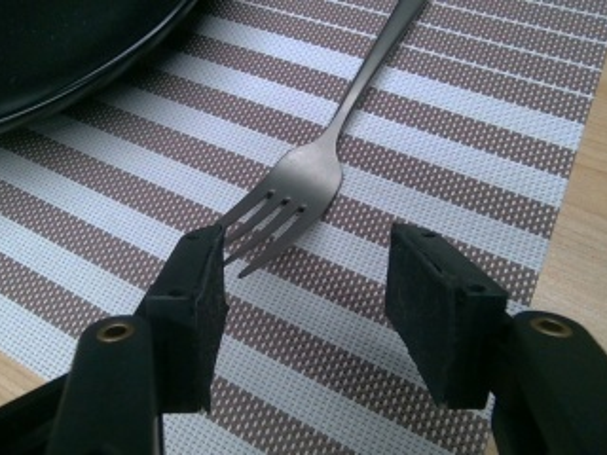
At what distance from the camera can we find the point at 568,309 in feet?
0.403

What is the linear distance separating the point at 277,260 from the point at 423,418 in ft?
0.197

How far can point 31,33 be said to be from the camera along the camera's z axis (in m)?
0.164

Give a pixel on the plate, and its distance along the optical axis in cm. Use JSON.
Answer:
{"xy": [14, 57], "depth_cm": 15.8}

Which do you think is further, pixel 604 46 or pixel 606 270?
pixel 604 46

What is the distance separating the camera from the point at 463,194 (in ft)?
0.451

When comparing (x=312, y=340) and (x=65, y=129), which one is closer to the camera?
(x=312, y=340)

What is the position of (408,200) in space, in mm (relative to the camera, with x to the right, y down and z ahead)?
(34, -9, 137)

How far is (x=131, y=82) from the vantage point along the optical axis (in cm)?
16.2

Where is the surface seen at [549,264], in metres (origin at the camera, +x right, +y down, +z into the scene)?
(0.073, 0.011, 0.128)

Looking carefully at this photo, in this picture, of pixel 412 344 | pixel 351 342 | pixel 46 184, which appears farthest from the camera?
pixel 46 184

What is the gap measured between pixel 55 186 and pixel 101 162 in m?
0.019

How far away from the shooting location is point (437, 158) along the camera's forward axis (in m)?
0.143

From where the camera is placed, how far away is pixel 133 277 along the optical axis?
0.429ft

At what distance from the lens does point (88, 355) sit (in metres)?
0.058

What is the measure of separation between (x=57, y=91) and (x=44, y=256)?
55 mm

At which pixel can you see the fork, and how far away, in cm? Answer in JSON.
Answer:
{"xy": [317, 175], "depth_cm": 14.1}

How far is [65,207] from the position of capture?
5.57 inches

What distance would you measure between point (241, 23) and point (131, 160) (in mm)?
75
